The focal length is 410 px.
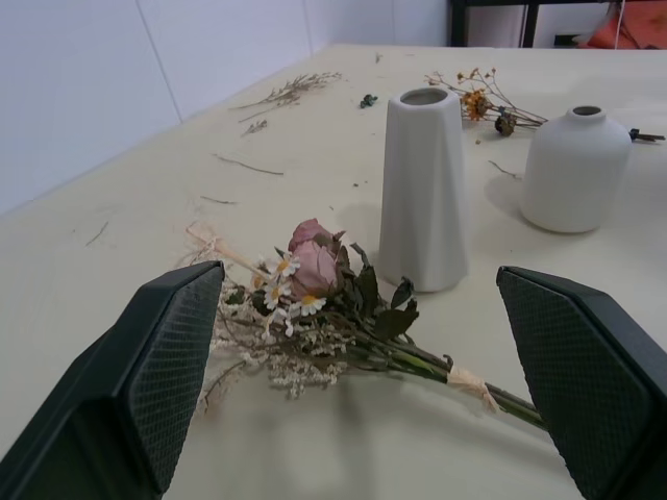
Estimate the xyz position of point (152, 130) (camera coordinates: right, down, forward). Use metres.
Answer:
(-0.299, -0.202, 0.679)

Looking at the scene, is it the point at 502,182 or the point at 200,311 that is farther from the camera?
the point at 502,182

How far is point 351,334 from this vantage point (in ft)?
0.793

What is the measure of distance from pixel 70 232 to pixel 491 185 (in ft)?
1.621

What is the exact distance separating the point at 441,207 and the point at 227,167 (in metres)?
0.394

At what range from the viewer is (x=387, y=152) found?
278 millimetres

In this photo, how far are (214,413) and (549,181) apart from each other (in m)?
0.307

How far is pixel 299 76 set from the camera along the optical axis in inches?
34.83

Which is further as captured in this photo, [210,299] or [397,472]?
[397,472]

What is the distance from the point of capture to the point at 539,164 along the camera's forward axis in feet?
1.097

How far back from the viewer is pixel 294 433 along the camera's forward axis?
9.65 inches

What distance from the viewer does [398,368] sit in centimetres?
24.5

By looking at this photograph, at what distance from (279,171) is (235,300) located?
297 millimetres

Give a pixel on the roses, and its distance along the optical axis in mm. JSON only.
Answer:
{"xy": [315, 269], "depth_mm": 245}

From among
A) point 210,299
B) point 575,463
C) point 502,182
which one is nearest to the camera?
point 575,463

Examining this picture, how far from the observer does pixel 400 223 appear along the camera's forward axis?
0.948 ft

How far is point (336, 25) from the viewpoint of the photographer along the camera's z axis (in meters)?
0.922

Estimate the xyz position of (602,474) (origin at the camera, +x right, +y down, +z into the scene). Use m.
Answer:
(0.044, 0.036, 0.065)
